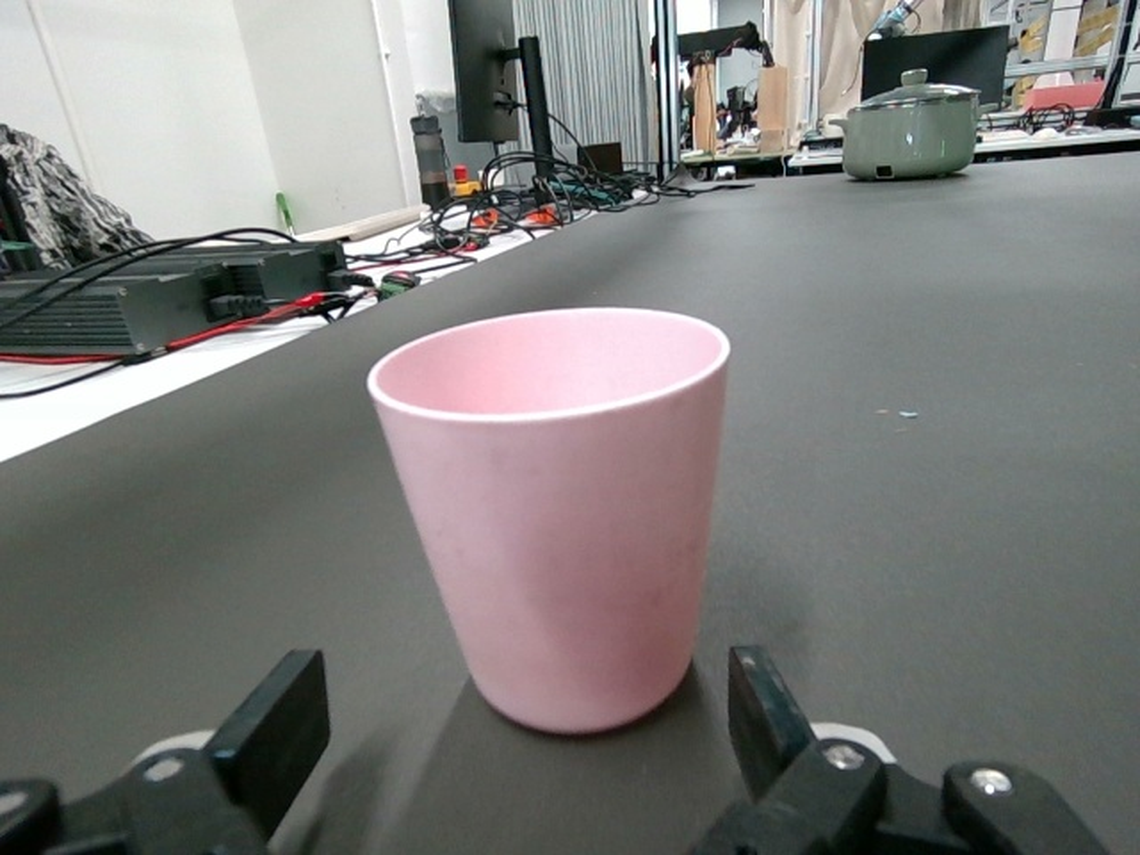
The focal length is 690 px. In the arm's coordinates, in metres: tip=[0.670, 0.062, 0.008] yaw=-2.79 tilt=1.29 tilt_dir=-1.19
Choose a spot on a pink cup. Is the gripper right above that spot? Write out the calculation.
Pink cup: pixel (553, 435)
Going straight down, the gripper lands at: (535, 708)
Gap right in the image ≈ 0.014 m
Gap up in the image ≈ -0.024 m, ignoring height (the point only appears above the landing spot because of the viewpoint)
Image right, in the arm's axes = (cos(yaw), sin(yaw)) = (cos(-2.79), sin(-2.79)) = (-0.939, -0.344)
Image up, in the arm's axes = (-sin(yaw), cos(yaw)) = (0.344, -0.939)
Move = gap right * image right + gap up * image up = 0.014 * (-0.939, -0.344) + (-0.024) * (0.344, -0.939) = (-0.021, 0.018) m
New position = tip + move = (0.670, 0.062) + (-0.021, 0.018) = (0.649, 0.080) m
Length of the move = sqrt((-0.021)^2 + 0.018^2) = 0.028 m
Lined up (within 0.02 m)? 0.028 >= 0.02, so no
